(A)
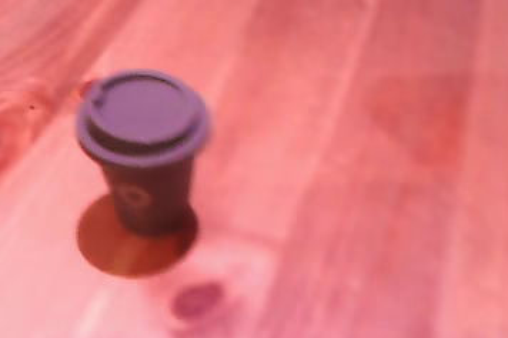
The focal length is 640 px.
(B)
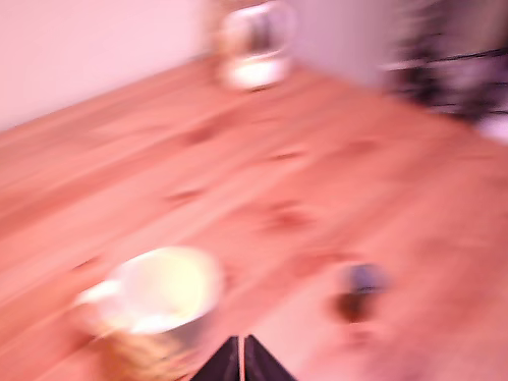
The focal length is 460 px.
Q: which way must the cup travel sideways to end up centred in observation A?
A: Right
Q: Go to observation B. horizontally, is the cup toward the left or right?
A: Left
